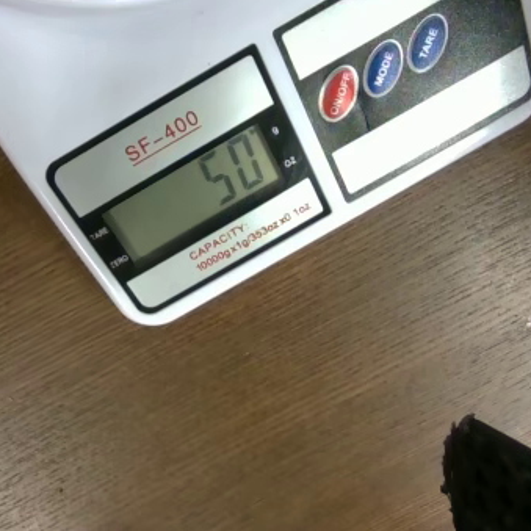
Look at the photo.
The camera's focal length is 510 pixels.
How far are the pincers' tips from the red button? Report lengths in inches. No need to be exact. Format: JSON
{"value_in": 4}
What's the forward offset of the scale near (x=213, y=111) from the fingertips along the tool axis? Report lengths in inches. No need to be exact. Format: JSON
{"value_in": 3}
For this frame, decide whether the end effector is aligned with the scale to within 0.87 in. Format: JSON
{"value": false}
